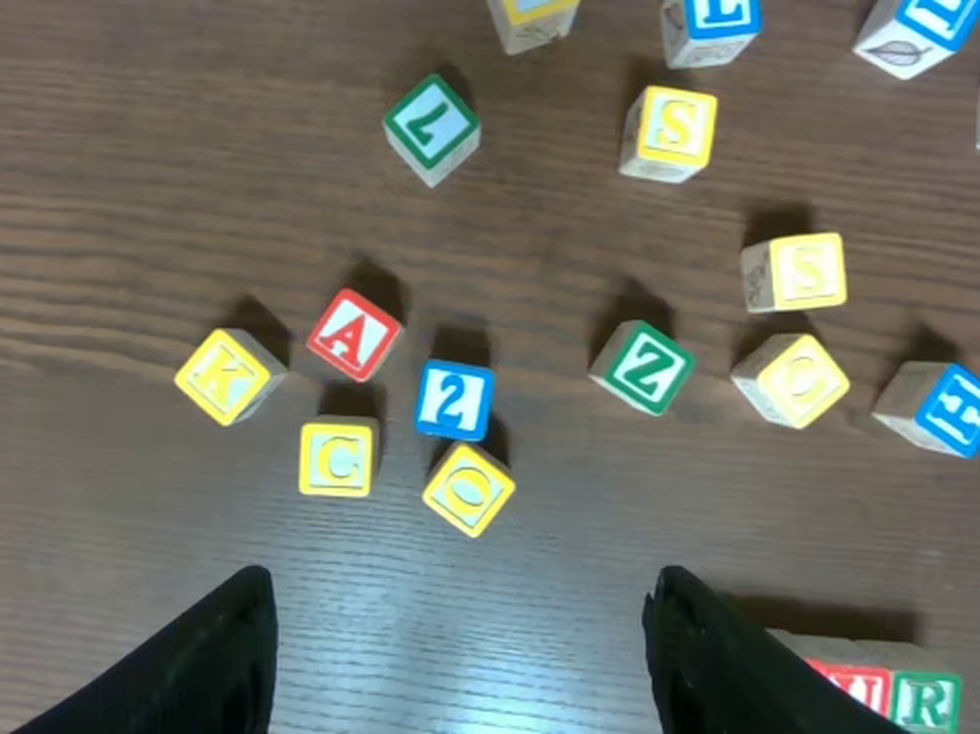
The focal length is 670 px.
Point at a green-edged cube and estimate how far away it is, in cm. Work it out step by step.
Location: (644, 365)
Endpoints: (621, 399), (665, 334)
Size in pixels = √((665 - 621)² + (399 - 334)²) = 78 px
Real size ≈ 3.2 cm
Distance from the camera = focal length × real size / size in pixels = 670 × 3.2 / 78 = 27.5 cm
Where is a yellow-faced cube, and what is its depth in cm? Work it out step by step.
Location: (472, 488)
Endpoints: (440, 466), (499, 510)
Size in pixels = √((499 - 440)² + (510 - 466)²) = 74 px
Real size ≈ 3.1 cm
Distance from the camera = focal length × real size / size in pixels = 670 × 3.1 / 74 = 28.1 cm
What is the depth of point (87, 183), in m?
0.30
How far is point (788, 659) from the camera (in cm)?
6.8
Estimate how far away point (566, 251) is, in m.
0.30
